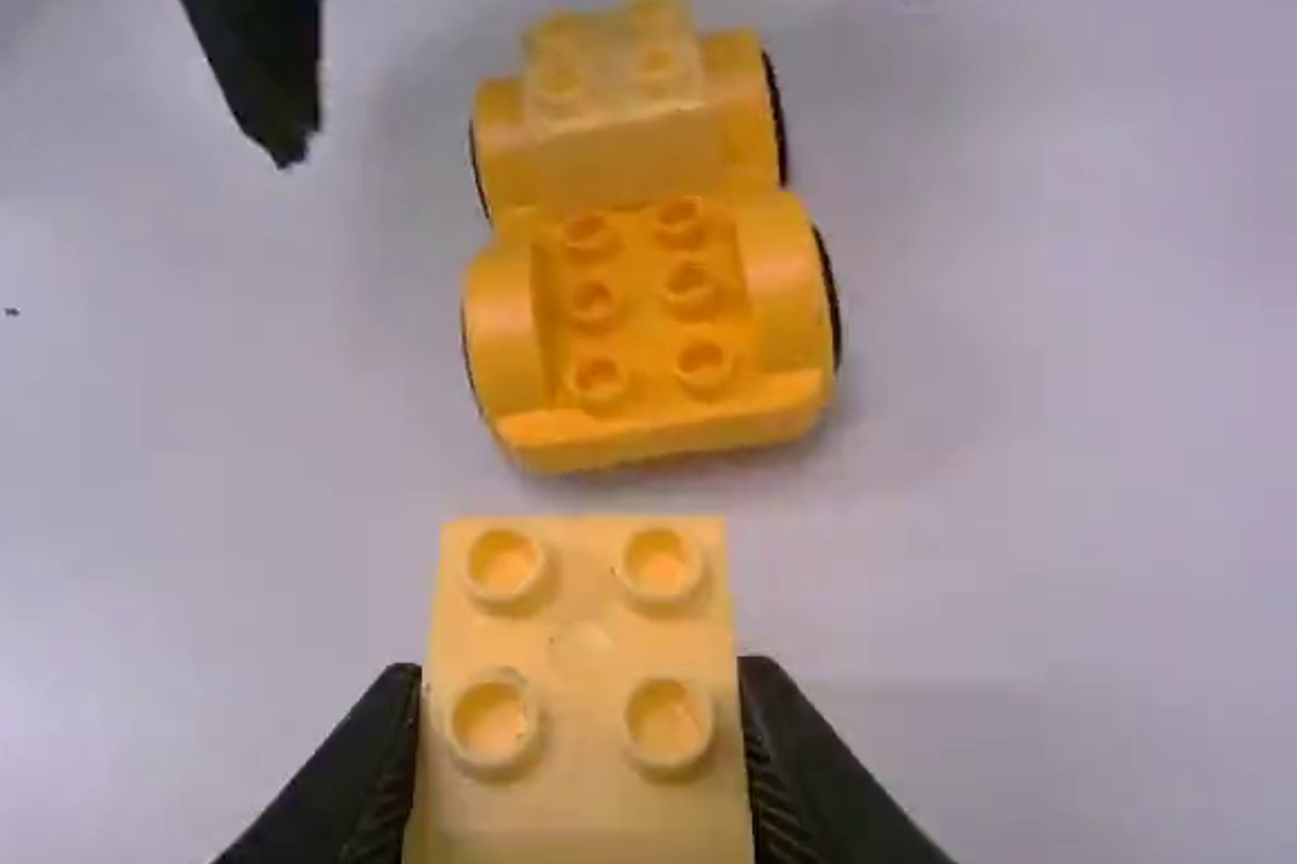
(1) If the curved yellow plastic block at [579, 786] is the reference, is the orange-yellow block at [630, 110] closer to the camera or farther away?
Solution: farther
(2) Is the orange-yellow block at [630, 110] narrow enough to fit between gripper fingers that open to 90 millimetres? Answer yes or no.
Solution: Yes
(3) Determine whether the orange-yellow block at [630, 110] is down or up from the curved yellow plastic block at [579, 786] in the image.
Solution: up
